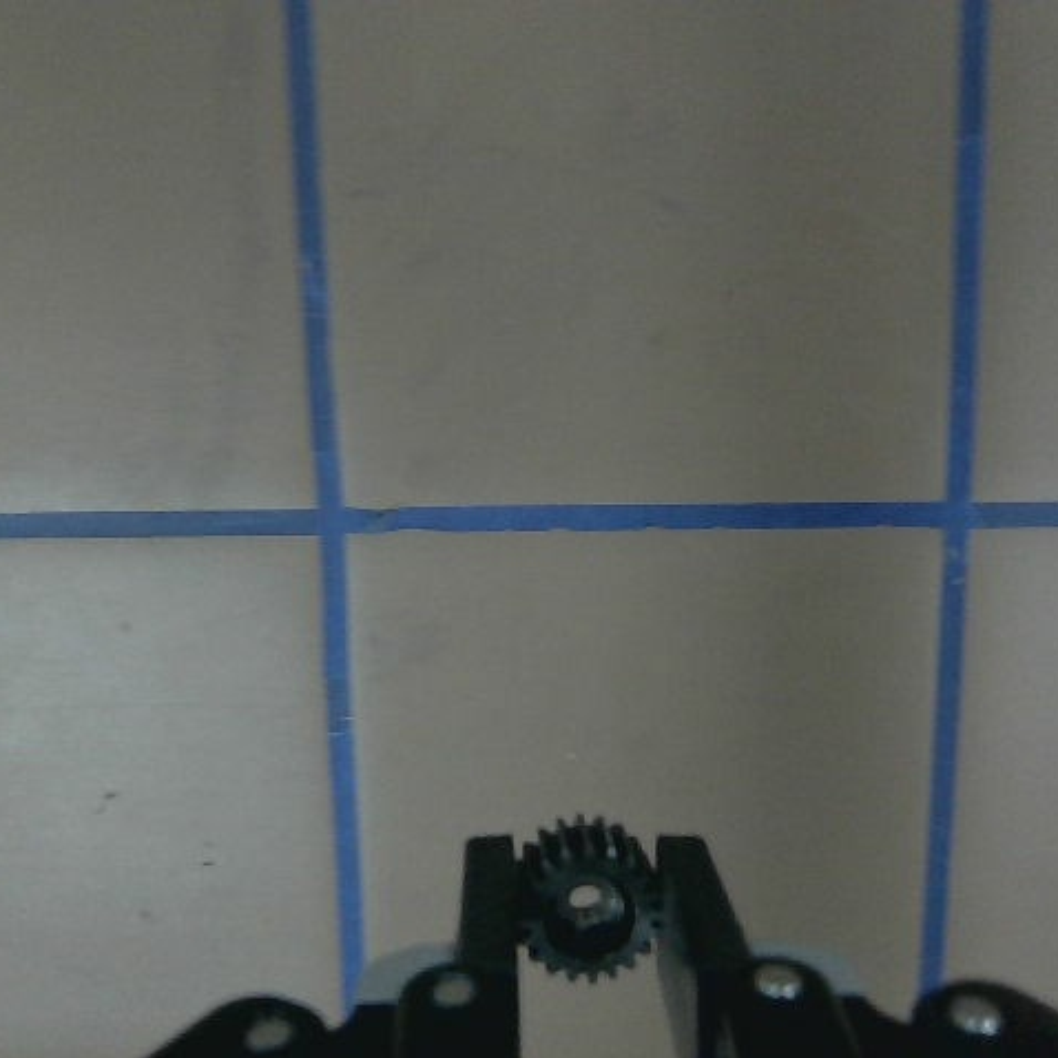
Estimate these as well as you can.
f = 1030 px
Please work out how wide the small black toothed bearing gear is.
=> 1.8 centimetres
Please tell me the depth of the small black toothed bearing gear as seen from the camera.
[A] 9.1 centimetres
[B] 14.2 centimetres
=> B
